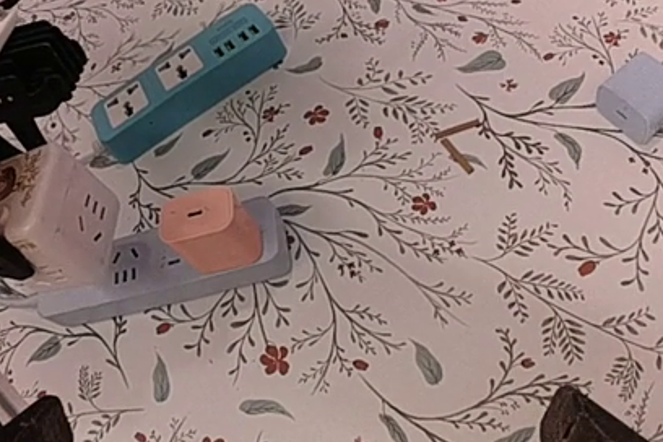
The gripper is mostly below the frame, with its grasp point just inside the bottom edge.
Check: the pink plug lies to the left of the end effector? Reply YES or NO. YES
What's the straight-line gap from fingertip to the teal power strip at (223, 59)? 33.7cm
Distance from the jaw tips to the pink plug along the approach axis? 16.9cm
